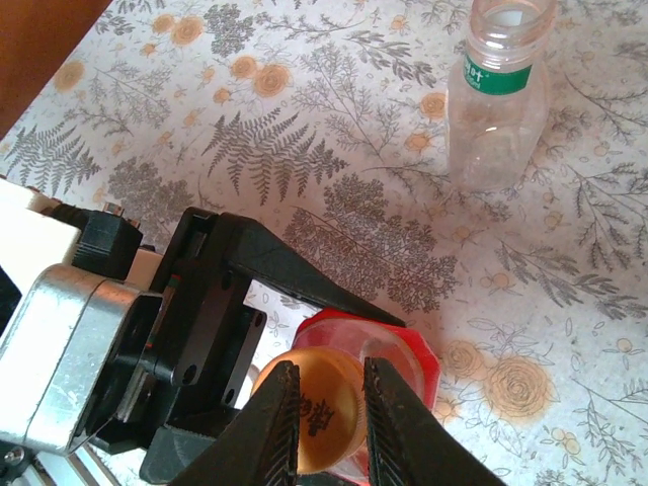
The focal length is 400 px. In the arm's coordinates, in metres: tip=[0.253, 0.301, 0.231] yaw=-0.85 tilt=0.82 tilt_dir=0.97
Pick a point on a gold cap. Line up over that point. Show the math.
Gold cap: at (326, 417)
Going straight down, the gripper lands at: (335, 378)
Offset right in the picture ≈ -0.002 m
Offset up in the picture ≈ -0.009 m
Picture right, in the arm's axes = (cos(yaw), sin(yaw)) = (cos(-0.85), sin(-0.85)) = (0.660, -0.751)
Picture up, in the arm's axes = (-sin(yaw), cos(yaw)) = (0.751, 0.660)
Move = offset right · picture right + offset up · picture up = -0.002 · (0.660, -0.751) + (-0.009) · (0.751, 0.660) = (-0.008, -0.004) m
Goal = tip + move = (0.253, 0.301) + (-0.008, -0.004) = (0.245, 0.297) m
Distance to move = √((-0.008)² + (-0.004)²) = 0.009 m
Lined up to begin with (within 0.02 m)? 0.009 < 0.02, so yes
